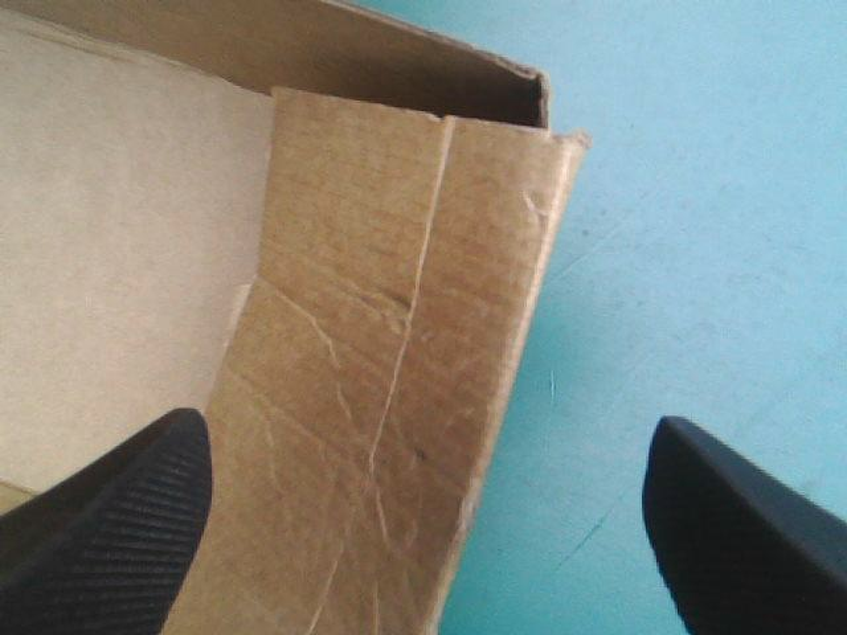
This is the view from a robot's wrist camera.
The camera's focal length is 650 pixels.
How far left/right must the TCP travel to sit in line with the box near [189, 290]? I need it in inches. Tell me briefly. Looks like 3.4 inches to the left.
how far forward along the gripper's pointing direction is the box near [189, 290] relative to the finger tips
I need it in inches. Tell me briefly. 4.8 inches along the approach axis.
